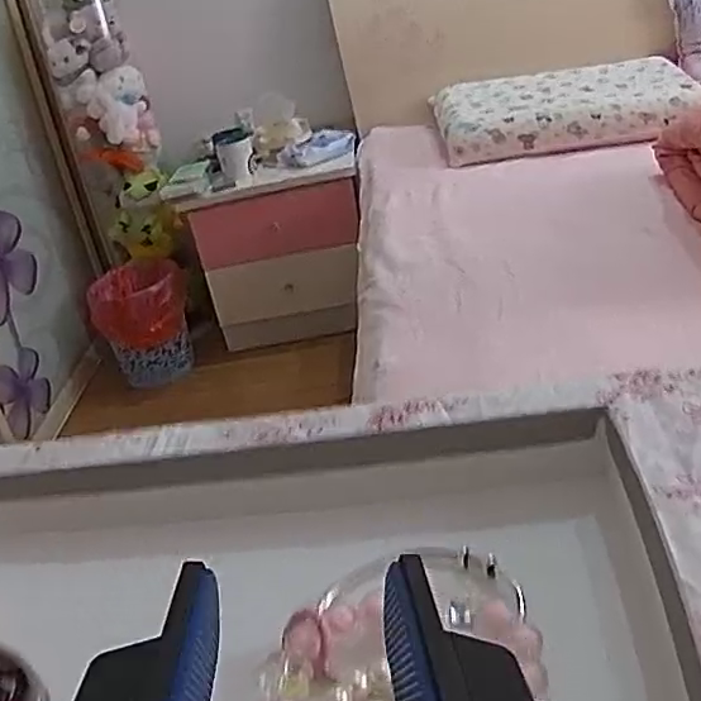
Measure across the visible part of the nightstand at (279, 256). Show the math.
Physical size ≈ 46.3 cm
Opposite edges: (263, 168), (294, 339)
Size in the image = √((294 − 263)² + (339 − 168)²) = 174 px
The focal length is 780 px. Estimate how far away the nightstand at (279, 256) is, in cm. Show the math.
Depth = focal length × physical size / size in the image = 780 × 46.3 / 174 = 207.6 cm
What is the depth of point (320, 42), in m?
2.022
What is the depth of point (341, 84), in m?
2.074
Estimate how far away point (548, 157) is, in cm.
160.5
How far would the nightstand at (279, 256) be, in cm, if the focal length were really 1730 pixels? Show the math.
Depth = focal length × physical size / size in the image = 1730 × 46.3 / 174 = 460.3 cm
